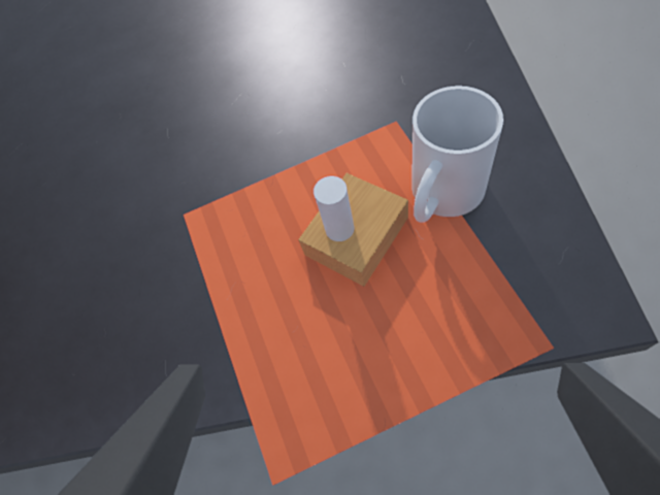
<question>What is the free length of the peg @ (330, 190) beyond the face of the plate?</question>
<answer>Approximately 6.3 cm</answer>
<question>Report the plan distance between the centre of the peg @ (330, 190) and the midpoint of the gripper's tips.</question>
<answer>Approximately 19.3 cm</answer>
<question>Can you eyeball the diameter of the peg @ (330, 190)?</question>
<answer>Approximately 2.7 cm</answer>
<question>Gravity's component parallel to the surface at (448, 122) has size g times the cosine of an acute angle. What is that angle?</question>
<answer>Approximately 0 degrees</answer>
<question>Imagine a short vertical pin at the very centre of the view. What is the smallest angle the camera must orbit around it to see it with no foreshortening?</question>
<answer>Approximately 61 degrees</answer>
